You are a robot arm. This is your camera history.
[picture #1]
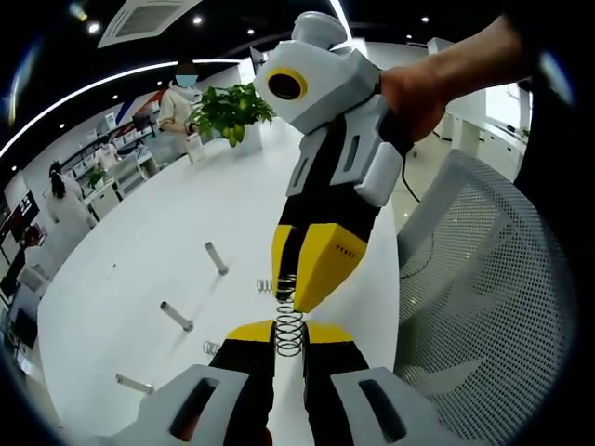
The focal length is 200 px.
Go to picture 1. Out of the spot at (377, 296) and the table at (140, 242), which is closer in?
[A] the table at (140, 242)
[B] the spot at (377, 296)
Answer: B
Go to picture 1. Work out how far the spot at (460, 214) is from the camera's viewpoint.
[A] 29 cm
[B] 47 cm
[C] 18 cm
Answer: C
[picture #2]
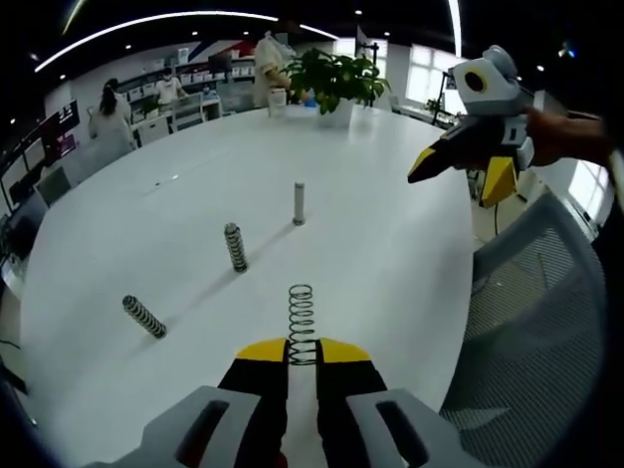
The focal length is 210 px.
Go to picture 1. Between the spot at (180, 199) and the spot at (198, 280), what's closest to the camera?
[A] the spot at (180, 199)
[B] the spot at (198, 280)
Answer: B
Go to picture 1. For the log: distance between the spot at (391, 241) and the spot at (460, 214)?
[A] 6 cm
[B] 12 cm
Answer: B
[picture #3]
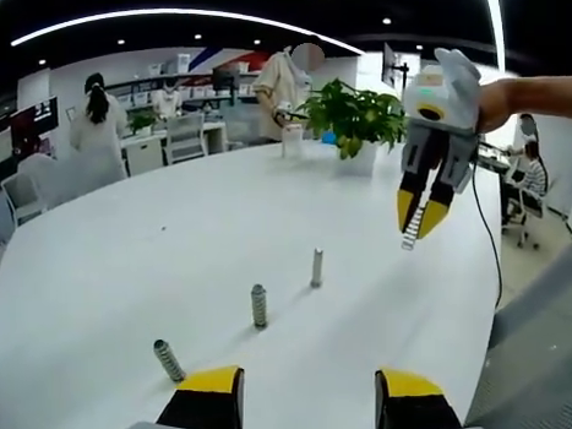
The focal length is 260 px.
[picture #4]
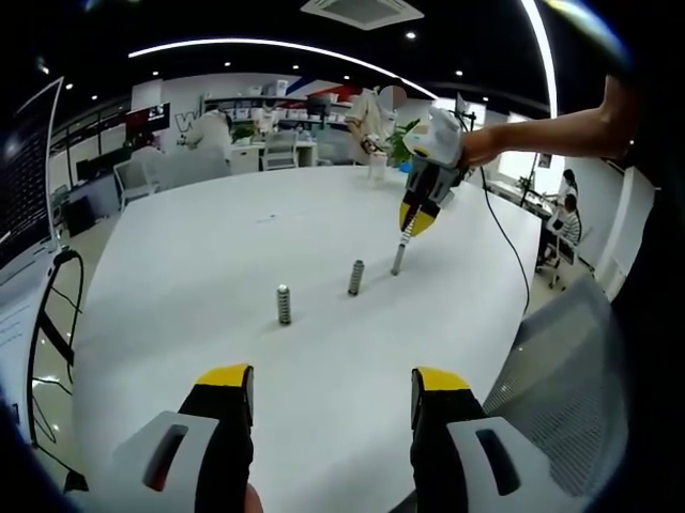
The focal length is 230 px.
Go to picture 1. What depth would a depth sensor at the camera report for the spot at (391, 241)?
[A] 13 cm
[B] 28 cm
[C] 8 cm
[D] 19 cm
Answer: B
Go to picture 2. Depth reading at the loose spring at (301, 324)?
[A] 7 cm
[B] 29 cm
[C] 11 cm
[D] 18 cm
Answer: D
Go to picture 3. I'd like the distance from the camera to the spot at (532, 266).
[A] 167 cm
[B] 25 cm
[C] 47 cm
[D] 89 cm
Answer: A
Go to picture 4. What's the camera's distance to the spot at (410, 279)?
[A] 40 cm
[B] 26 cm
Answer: A
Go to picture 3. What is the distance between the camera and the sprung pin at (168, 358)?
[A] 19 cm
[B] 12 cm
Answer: A
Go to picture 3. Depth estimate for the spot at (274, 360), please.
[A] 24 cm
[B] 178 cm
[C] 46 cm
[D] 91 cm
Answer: A
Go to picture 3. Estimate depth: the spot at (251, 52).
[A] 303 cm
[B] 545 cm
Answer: B
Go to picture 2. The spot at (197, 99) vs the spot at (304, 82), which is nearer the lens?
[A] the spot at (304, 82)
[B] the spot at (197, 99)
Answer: A
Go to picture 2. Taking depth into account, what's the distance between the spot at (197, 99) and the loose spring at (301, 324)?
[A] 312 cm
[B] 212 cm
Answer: A
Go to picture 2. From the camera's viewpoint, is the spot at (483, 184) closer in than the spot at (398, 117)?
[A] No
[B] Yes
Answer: A
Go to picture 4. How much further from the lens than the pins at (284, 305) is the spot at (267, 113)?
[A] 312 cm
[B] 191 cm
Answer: A
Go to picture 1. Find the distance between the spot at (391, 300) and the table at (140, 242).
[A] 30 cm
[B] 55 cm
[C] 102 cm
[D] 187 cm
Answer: B
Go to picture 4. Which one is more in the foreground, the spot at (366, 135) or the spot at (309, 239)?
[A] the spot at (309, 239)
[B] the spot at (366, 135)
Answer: A
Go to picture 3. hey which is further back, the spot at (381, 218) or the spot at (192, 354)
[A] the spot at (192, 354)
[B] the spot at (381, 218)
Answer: B
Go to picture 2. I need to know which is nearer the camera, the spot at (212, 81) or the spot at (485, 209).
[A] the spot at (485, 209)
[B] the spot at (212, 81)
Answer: A
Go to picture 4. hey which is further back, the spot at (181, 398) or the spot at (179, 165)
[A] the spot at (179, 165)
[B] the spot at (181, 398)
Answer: A
